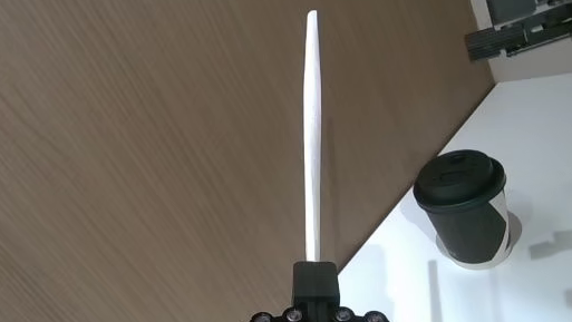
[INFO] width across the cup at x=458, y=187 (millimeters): 75
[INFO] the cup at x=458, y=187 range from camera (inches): 16.1
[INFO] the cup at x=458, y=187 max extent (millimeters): 121
